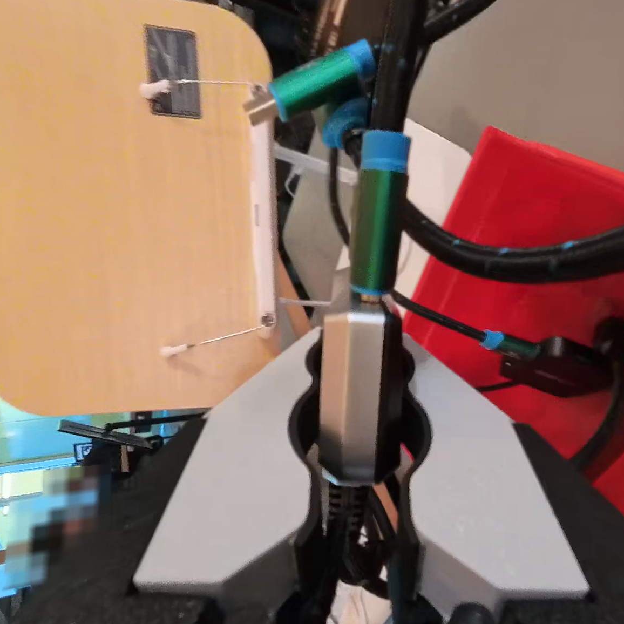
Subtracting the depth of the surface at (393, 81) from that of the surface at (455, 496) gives -23 millimetres.
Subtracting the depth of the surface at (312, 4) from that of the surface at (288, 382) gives -1726 millimetres.
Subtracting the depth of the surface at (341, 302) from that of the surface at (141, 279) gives 297 millimetres.
